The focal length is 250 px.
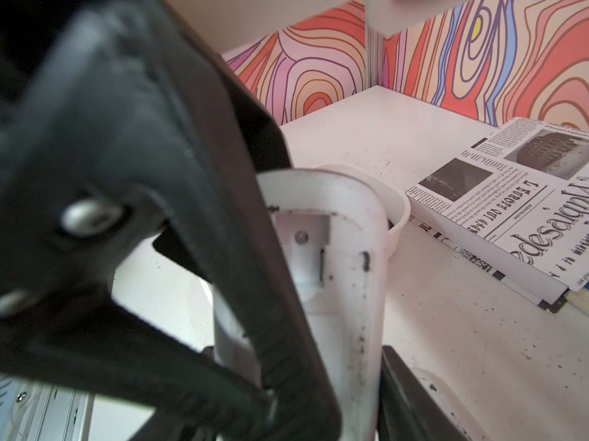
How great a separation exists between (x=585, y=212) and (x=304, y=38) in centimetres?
62.3

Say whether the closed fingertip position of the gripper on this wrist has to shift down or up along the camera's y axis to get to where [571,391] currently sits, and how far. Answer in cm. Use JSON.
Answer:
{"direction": "down", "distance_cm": 7.9}

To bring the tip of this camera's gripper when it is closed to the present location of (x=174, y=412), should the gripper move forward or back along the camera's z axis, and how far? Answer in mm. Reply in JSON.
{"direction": "back", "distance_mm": 43}

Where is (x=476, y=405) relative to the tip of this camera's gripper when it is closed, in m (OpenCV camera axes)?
(0.148, 0.093, 0.106)

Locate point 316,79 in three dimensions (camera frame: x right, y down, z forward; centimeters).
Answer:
(6.2, -36.4, 68.2)

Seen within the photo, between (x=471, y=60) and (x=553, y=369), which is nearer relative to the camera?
(x=553, y=369)

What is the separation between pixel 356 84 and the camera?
732mm

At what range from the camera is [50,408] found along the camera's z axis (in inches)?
11.00

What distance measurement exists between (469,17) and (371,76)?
0.956ft

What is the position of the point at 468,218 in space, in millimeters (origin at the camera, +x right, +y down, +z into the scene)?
(202, -2, 280)

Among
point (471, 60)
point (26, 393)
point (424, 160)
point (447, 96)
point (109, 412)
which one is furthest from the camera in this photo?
point (447, 96)

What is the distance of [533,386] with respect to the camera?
7.91 inches

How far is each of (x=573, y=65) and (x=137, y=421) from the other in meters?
0.706

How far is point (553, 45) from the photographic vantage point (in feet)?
1.204

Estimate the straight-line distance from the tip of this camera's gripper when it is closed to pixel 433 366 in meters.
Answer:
0.197

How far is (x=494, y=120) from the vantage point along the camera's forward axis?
479mm

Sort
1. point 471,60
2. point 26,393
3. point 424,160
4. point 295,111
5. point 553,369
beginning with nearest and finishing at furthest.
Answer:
point 553,369 → point 26,393 → point 424,160 → point 471,60 → point 295,111

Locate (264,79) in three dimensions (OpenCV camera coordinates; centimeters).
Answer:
(-7.5, -33.8, 63.5)

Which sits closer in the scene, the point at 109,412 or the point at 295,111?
the point at 109,412

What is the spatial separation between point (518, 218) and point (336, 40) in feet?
1.964

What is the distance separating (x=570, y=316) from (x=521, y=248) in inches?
2.79

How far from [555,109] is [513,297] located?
0.342m

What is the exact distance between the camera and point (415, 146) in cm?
46.5

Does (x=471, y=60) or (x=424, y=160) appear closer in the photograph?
(x=424, y=160)

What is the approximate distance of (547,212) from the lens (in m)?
0.261

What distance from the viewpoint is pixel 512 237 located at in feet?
0.823

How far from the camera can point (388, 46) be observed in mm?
665
